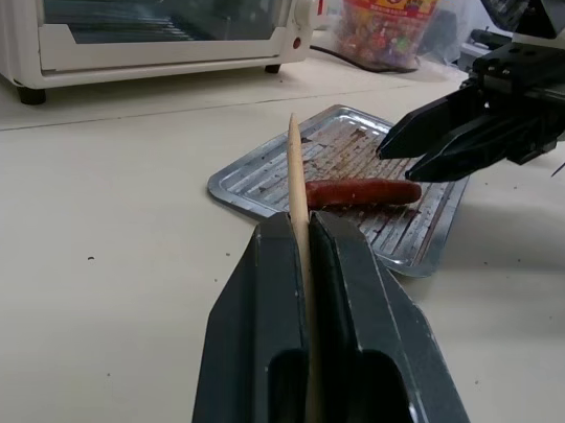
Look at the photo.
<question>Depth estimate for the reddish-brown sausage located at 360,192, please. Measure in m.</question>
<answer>Around 0.258 m.</answer>
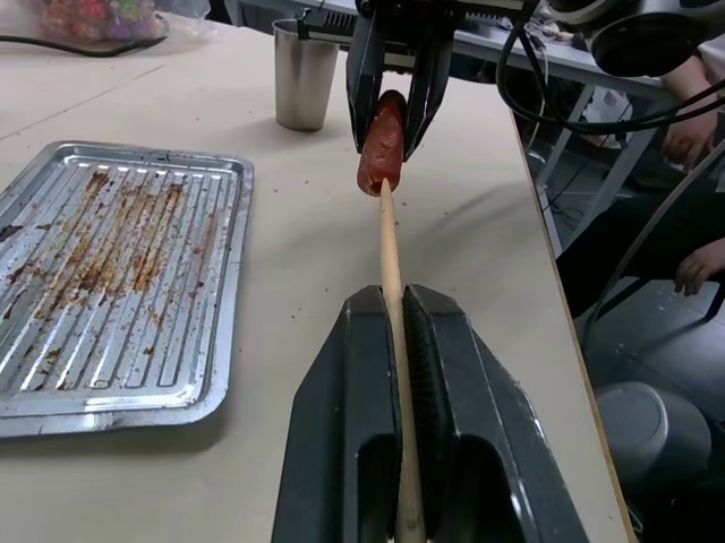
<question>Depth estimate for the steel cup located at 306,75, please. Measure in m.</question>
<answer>Around 0.395 m.</answer>
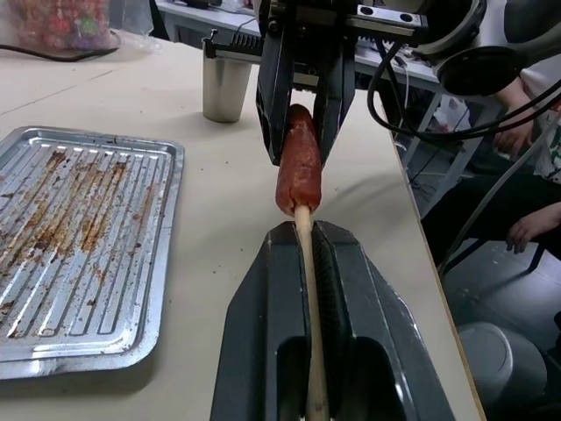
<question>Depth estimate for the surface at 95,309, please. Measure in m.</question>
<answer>Around 0.179 m.</answer>
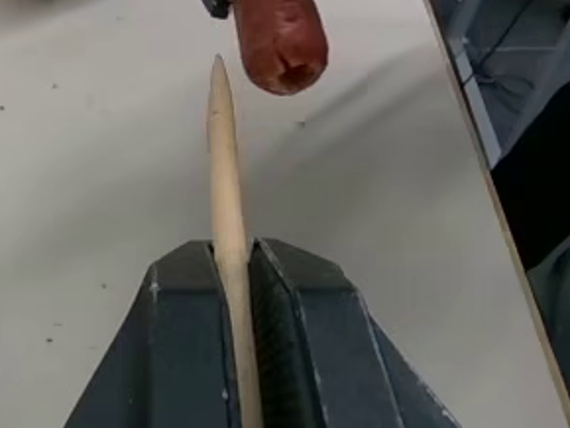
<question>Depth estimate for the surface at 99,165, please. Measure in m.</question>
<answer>Around 0.292 m.</answer>
